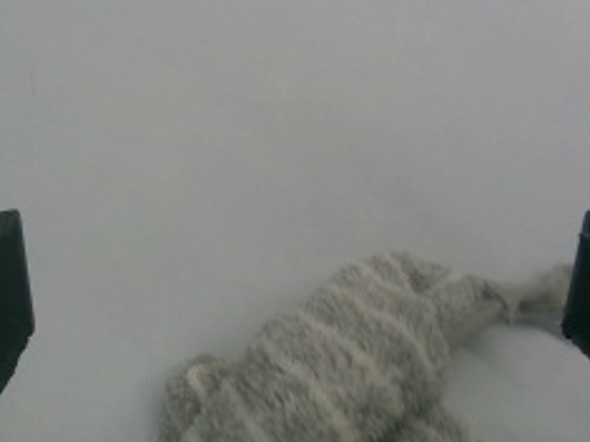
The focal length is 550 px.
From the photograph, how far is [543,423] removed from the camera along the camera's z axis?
0.18 m

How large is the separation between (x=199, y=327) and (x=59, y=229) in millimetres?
68

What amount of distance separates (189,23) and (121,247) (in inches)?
5.10

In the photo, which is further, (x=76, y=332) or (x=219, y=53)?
(x=219, y=53)

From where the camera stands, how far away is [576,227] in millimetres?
225

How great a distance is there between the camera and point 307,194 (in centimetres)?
22.2

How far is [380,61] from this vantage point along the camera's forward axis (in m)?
0.27

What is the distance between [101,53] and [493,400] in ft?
0.72

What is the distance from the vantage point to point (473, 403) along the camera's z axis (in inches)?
7.31

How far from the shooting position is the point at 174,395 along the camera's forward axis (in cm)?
17.3

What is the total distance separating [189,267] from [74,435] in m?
0.07

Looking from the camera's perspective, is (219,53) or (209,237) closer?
(209,237)

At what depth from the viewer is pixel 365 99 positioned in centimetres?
25.3

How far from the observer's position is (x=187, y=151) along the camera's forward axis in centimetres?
22.7

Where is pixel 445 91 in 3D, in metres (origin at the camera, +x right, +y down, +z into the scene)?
(0.070, -0.061, 0.259)

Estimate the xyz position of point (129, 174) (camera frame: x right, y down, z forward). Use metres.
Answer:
(-0.068, -0.019, 0.219)

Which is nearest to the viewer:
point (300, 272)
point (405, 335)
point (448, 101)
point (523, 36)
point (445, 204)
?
point (405, 335)

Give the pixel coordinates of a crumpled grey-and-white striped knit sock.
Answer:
[370,395]
